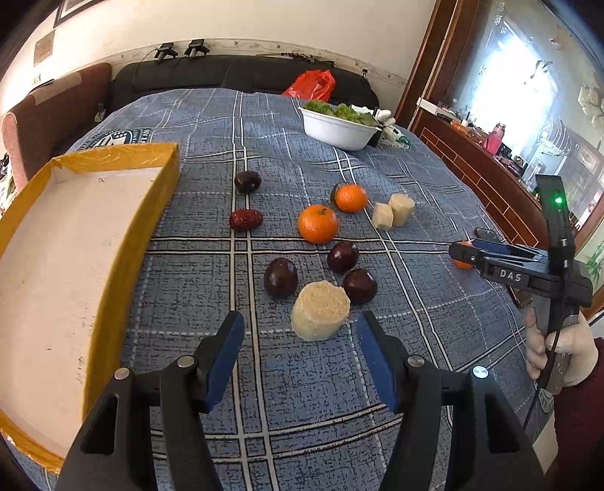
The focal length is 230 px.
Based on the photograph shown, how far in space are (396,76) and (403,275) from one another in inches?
77.26

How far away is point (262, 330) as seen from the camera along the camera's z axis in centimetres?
15.2

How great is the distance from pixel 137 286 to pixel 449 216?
41.5 centimetres

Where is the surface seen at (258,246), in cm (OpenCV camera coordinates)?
(-3.7, -0.7, 20.1)

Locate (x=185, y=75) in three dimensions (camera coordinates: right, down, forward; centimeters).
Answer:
(-70.2, -108.6, 96.3)

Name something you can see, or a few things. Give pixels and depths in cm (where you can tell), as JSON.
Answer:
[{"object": "red date", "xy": [245, 219], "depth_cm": 19.9}, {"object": "pale peeled chunk", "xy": [320, 309], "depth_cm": 13.9}, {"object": "yellow-rimmed cardboard tray", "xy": [72, 242]}]

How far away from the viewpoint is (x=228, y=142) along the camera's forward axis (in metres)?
0.32

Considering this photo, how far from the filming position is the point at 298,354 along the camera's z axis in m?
0.14

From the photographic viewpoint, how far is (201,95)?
478mm

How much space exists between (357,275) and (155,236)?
0.587 ft

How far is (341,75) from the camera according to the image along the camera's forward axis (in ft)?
3.92

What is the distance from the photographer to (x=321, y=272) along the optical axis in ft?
0.65

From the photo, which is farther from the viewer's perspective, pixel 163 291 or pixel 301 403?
pixel 163 291

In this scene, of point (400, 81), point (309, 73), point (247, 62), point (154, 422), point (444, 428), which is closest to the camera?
point (154, 422)

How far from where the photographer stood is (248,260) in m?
0.19

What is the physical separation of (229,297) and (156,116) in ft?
1.48

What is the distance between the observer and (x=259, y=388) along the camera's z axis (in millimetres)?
125

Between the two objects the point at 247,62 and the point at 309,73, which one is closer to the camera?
the point at 309,73
